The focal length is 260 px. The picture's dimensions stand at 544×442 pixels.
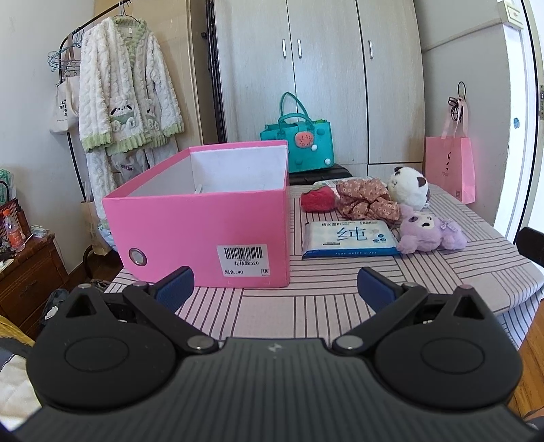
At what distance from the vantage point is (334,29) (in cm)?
93.0

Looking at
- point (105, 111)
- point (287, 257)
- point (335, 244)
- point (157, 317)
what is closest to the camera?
point (157, 317)

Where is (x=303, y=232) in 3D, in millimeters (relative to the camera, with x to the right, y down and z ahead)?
(43, 31, 357)

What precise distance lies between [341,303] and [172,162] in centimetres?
34.3

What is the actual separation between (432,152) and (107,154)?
4.457 feet

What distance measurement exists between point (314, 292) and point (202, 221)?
0.420 ft

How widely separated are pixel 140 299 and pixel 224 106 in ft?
3.772

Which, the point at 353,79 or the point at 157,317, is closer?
the point at 157,317

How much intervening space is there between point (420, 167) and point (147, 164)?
1.474 metres

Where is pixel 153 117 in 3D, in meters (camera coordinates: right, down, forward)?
(-0.546, -0.423, 1.007)

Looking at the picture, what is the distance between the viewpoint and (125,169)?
1275mm

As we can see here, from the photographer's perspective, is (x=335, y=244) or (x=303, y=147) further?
(x=303, y=147)

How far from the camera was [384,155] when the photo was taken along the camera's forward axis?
117.0 centimetres

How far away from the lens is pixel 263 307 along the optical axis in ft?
0.749

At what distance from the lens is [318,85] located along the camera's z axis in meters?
1.046

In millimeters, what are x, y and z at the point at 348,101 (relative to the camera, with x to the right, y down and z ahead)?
(351, -506, 1071)

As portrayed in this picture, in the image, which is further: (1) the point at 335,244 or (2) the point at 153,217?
(1) the point at 335,244

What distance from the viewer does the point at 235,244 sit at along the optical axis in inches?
9.06

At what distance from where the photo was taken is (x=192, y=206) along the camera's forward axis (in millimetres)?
215

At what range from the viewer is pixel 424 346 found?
49 millimetres

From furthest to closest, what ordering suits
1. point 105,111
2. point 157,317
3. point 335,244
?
point 105,111
point 335,244
point 157,317

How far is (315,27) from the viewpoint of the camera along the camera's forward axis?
3.049 feet

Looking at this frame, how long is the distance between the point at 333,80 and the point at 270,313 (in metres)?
1.103
